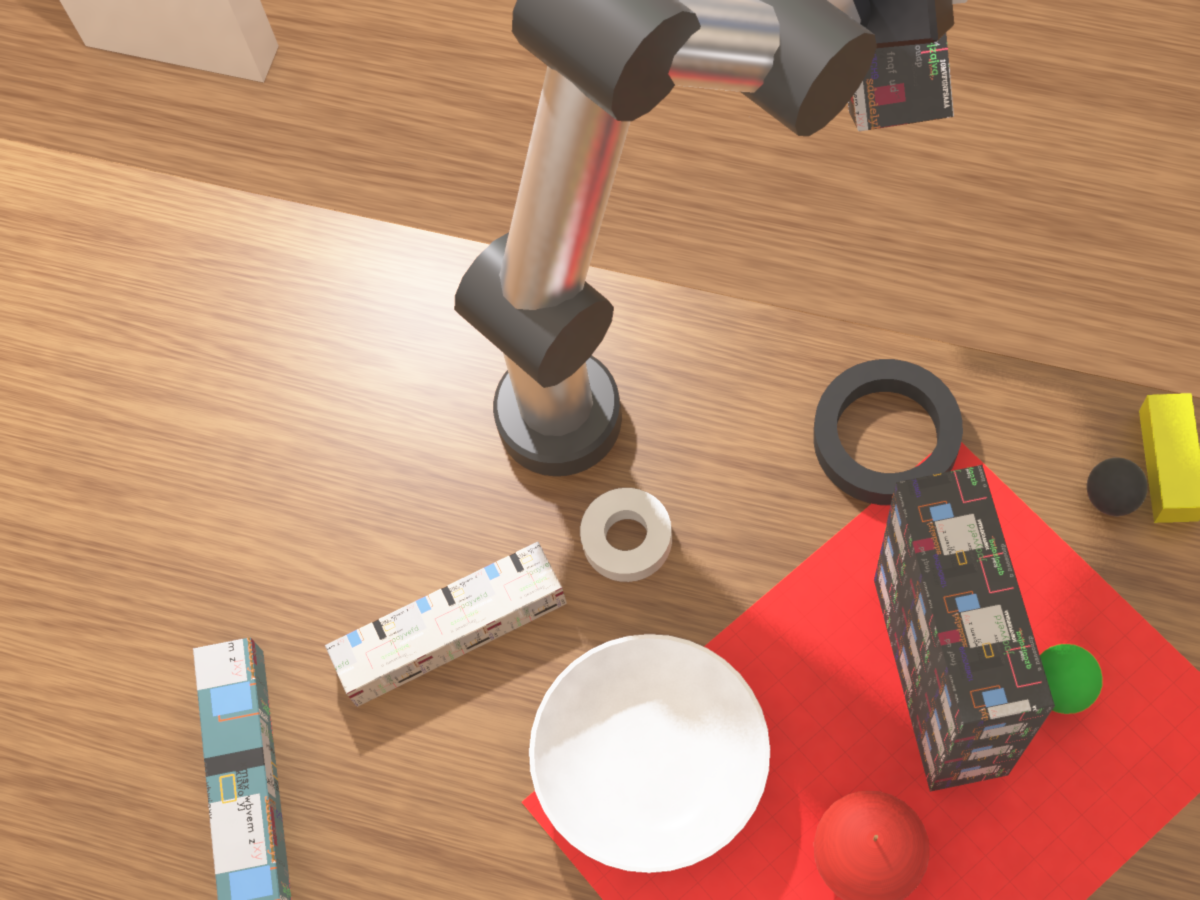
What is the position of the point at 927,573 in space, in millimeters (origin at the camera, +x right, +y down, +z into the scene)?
(201, 76, 1088)

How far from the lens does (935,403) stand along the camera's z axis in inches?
51.93

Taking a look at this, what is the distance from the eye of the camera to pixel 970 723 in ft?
3.453

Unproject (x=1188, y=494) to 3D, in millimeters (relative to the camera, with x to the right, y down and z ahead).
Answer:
(422, 32, 1273)

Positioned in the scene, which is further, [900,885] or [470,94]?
[470,94]

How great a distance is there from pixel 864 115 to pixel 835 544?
0.313m

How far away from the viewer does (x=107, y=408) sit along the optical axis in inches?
54.93

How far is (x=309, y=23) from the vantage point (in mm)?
2342

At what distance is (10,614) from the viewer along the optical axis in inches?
52.57

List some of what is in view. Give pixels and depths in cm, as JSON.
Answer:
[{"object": "ball", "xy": [1072, 677], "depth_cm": 121.0}]

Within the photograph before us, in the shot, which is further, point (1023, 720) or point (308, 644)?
point (308, 644)

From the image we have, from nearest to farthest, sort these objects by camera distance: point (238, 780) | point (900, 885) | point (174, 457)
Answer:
point (900, 885), point (238, 780), point (174, 457)

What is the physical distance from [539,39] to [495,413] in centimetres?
39.6

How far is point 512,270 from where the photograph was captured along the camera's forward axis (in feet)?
3.731

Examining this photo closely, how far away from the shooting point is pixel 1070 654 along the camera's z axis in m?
1.218

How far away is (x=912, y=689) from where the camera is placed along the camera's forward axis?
1217mm

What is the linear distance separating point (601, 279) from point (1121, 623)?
0.474 m

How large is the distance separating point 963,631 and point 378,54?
1481mm
